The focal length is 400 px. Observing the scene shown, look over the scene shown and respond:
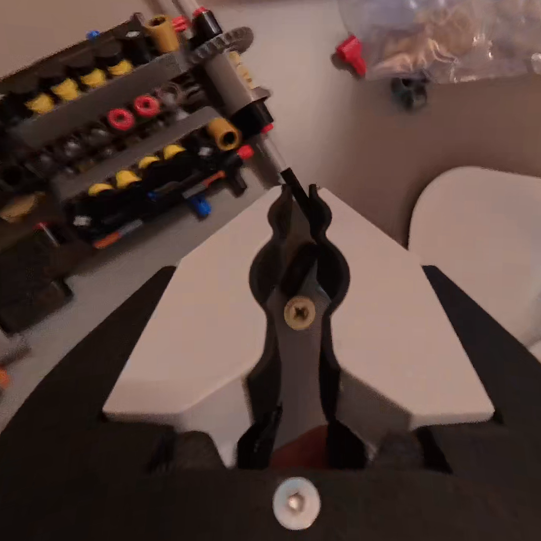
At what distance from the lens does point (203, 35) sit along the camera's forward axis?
4.96 inches

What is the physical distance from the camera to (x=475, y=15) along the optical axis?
15.5 centimetres

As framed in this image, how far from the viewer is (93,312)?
0.497ft

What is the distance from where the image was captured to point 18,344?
0.141 metres

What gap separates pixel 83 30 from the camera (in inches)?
5.53

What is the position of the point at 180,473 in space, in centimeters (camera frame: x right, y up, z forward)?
(-1.1, -2.6, 5.6)

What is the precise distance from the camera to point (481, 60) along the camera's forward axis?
0.514 feet

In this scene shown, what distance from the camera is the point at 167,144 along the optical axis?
0.119 metres

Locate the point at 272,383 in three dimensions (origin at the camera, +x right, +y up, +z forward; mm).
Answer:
(1, -21, 80)

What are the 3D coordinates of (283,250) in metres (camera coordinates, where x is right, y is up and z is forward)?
(0.007, 0.009, 0.161)

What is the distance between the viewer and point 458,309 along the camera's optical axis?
8.2 centimetres

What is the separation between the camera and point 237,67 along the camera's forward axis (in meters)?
0.130
